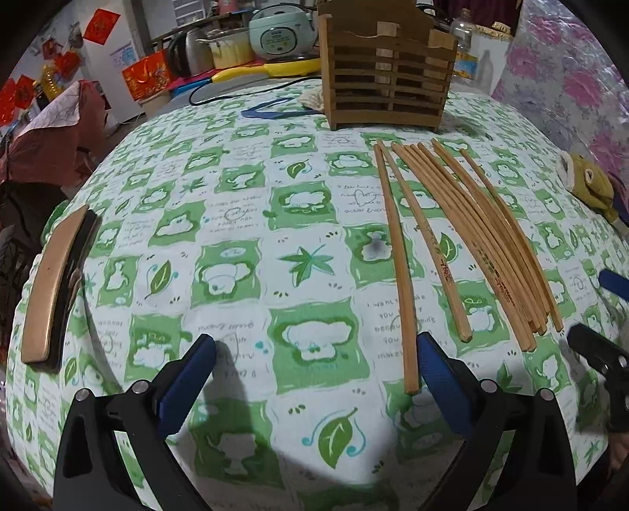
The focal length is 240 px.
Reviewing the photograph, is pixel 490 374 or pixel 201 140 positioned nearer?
pixel 490 374

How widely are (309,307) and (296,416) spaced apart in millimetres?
55

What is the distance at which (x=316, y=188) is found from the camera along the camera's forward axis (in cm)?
17.2

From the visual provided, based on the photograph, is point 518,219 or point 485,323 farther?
point 518,219

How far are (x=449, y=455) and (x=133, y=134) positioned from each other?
2.012 ft

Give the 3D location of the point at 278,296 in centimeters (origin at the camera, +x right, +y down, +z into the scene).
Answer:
(-2.0, 1.5, 12.6)

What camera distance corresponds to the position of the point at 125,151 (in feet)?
0.91

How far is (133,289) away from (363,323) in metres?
0.15

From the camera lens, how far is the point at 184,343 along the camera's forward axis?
0.11 meters

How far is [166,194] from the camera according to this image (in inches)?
7.19

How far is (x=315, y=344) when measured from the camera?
0.364 ft

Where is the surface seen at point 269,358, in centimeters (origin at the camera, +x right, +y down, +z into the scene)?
(-2.2, 4.3, 10.7)

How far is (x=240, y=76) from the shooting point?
16.66 inches

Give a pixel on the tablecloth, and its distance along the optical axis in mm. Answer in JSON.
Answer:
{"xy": [236, 220], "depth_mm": 158}

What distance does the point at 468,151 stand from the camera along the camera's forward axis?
8.32 inches

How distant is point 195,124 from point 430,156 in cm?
31.3

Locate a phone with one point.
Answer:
(55, 283)

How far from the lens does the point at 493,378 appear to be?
9.2cm

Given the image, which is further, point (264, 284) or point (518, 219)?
point (518, 219)
